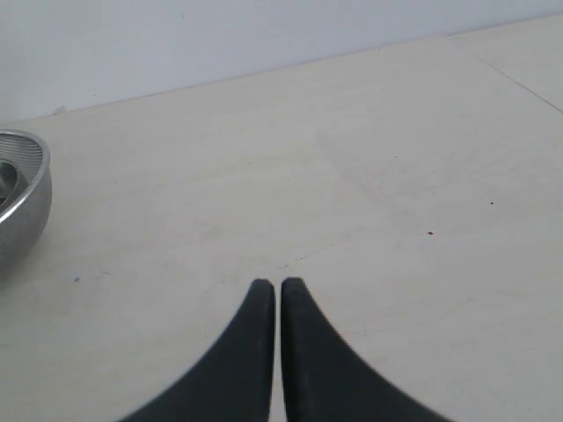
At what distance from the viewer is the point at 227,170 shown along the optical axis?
0.483m

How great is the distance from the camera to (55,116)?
2.143 feet

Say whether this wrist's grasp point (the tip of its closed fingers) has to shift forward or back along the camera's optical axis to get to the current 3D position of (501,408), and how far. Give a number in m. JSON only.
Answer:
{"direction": "forward", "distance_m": 0.130}

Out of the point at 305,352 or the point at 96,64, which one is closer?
the point at 305,352

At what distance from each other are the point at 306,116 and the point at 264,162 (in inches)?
4.28

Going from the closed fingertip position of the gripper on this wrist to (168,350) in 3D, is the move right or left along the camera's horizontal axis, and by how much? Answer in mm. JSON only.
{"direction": "left", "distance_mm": 79}

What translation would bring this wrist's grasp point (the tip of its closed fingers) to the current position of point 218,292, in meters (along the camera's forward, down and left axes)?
(0.227, 0.048, 0.049)

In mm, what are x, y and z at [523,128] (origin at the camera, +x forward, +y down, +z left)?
(474, -69, -263)

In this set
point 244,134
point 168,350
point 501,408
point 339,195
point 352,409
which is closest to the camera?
point 352,409

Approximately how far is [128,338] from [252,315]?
0.265m

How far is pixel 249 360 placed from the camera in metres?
0.077

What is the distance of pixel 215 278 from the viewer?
1.178ft

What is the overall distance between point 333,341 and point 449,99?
20.60 inches

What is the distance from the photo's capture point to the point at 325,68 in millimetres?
673

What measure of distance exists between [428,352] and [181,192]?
0.289 metres

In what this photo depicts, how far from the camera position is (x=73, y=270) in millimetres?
390

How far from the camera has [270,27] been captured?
2.047ft

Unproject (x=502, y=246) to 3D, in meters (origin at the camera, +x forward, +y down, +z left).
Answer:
(0.346, 0.043, -0.176)

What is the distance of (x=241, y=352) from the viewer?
0.261 feet

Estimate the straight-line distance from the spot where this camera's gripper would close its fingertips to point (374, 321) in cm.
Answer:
20.7

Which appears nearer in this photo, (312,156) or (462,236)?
(462,236)

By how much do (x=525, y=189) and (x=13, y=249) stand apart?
44.3cm

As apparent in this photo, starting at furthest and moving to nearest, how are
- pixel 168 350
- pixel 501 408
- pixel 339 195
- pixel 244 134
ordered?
pixel 244 134 > pixel 339 195 > pixel 168 350 > pixel 501 408

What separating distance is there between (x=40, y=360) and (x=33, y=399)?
0.101 feet

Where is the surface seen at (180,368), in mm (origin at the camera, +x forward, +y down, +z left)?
(298, 121, 68)

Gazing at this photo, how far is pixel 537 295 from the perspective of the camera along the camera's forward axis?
0.307 meters
